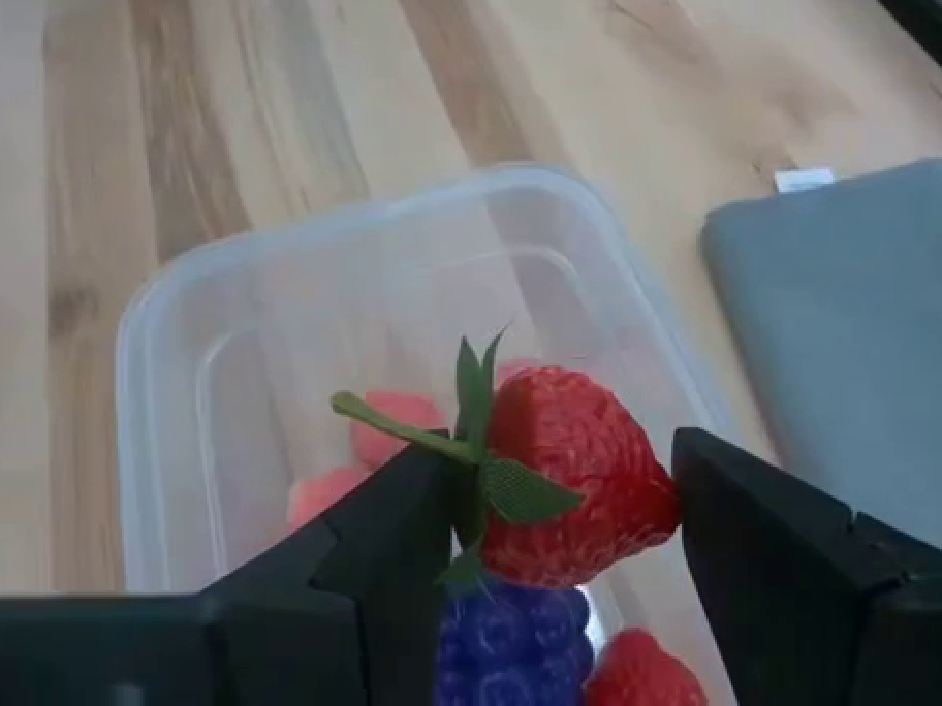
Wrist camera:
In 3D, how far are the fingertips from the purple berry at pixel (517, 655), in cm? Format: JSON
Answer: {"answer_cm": 7}
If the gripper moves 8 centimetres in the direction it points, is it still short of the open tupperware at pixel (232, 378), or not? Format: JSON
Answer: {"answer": true}
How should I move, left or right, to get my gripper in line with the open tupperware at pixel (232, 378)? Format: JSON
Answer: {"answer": "left"}
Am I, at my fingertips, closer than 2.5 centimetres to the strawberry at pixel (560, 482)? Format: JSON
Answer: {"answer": true}
